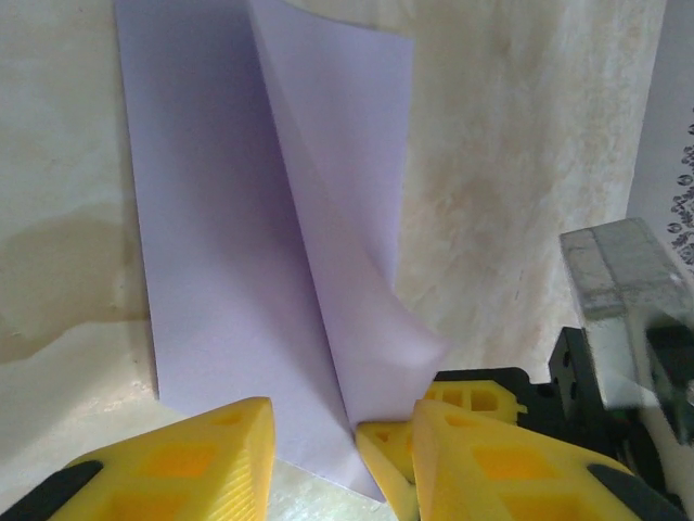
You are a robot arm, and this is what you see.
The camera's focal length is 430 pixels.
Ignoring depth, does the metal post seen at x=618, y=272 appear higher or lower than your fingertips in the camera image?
Higher.
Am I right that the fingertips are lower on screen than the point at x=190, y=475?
No.
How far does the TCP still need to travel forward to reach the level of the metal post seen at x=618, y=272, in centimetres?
2.8 cm.
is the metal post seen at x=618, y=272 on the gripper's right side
Yes.
